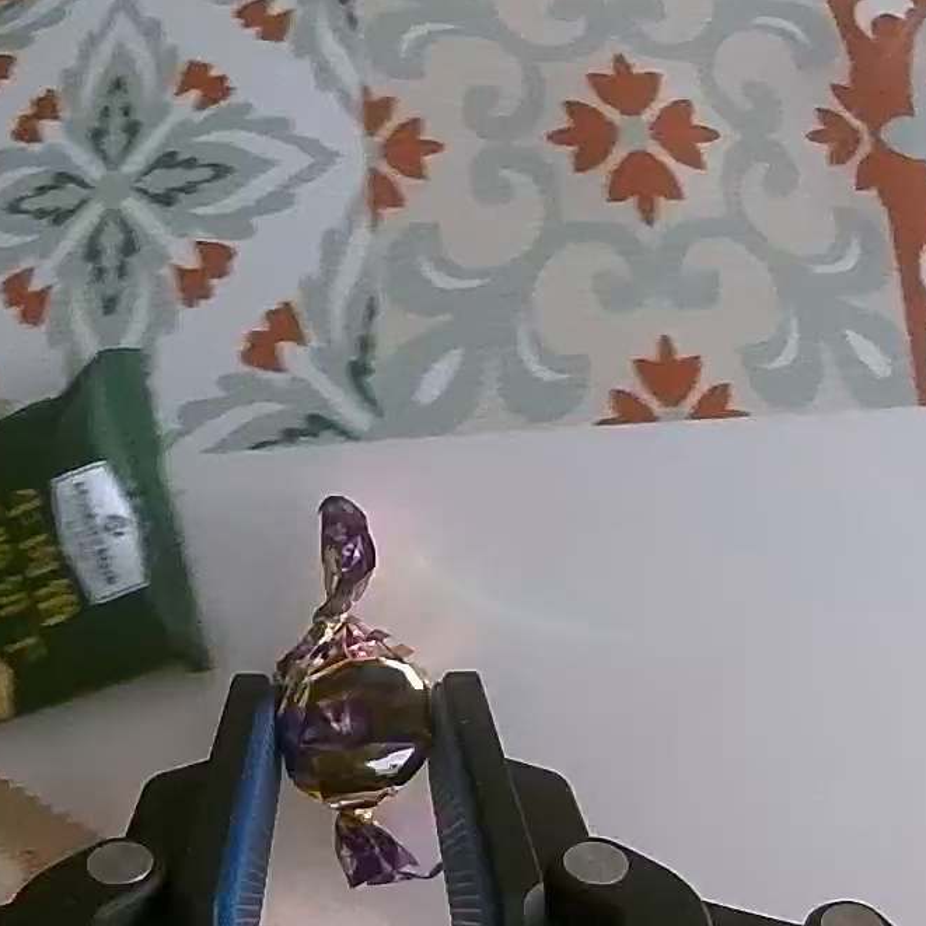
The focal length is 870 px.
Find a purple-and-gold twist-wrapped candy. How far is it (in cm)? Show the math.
Location: (353, 701)
Edge pixels: (279, 694), (428, 686)
Apparent size = √((428 - 279)² + (694 - 686)²) = 149 px
Physical size ≈ 1.9 cm
Distance = focal length × physical size / apparent size = 870 × 1.9 / 149 = 11.1 cm
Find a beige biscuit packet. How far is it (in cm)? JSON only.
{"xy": [3, 827], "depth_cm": 11.3}
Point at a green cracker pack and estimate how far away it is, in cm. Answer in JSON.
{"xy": [3, 580], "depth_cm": 12.8}
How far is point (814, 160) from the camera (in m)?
0.13
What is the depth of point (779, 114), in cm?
12.9
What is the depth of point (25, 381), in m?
0.14
